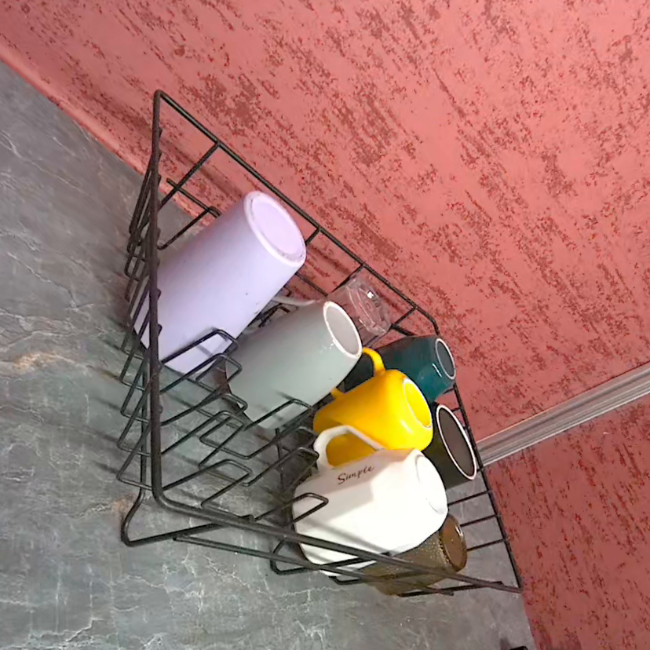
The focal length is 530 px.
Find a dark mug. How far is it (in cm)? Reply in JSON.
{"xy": [450, 452], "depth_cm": 53.2}
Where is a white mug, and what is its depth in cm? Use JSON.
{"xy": [383, 511], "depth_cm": 41.1}
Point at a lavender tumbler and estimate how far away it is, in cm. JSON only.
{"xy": [231, 269], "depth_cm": 37.1}
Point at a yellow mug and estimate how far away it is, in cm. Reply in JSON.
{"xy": [383, 407], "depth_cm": 49.6}
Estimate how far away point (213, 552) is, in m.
0.412
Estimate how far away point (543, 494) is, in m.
0.938
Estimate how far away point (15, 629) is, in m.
0.286
